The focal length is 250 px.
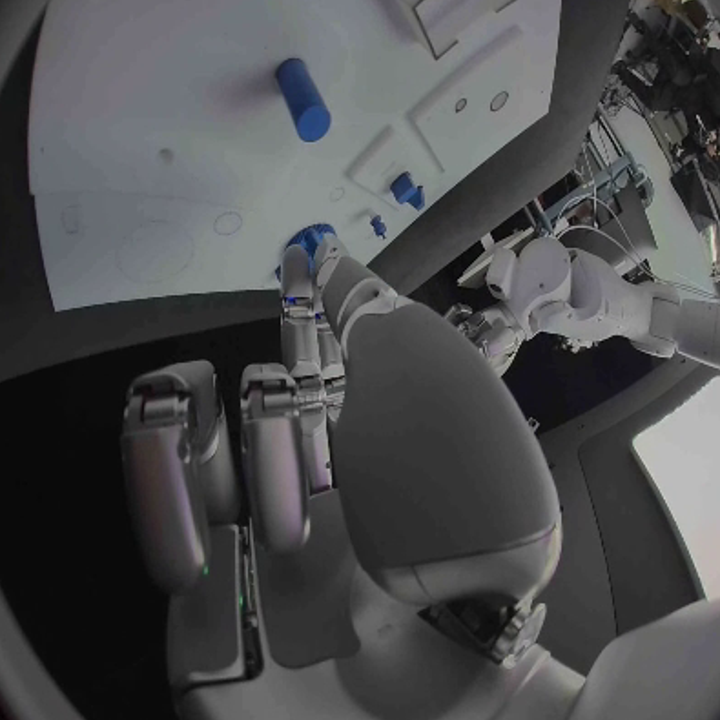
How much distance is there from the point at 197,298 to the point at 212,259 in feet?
0.176

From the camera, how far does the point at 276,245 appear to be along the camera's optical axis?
225 mm

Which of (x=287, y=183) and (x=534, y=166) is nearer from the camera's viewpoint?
(x=287, y=183)

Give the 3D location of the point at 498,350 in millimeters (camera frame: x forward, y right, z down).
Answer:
(278, 174, -7)

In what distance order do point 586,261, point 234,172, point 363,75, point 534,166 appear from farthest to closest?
point 534,166
point 586,261
point 234,172
point 363,75

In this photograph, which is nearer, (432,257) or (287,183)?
(287,183)

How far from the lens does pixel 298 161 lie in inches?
6.02

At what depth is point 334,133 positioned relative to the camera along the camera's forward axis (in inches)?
5.70

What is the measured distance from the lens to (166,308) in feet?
0.677

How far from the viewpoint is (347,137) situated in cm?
15.2

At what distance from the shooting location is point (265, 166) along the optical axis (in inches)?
5.62

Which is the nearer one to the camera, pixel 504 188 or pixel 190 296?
pixel 190 296

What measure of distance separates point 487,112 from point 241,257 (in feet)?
0.873

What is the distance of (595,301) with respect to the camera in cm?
23.5

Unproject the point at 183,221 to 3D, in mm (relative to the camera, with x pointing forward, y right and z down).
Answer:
(140, -130, -78)

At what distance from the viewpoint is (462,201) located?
33.6 centimetres

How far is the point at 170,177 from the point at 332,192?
135 millimetres

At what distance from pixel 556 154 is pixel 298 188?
0.487 metres

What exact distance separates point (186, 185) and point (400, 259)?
1.242 ft

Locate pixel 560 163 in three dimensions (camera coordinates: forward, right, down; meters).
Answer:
(0.344, 0.426, -0.332)

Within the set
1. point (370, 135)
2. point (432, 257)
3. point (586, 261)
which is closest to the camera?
point (370, 135)

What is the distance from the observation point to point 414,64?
11.3 centimetres
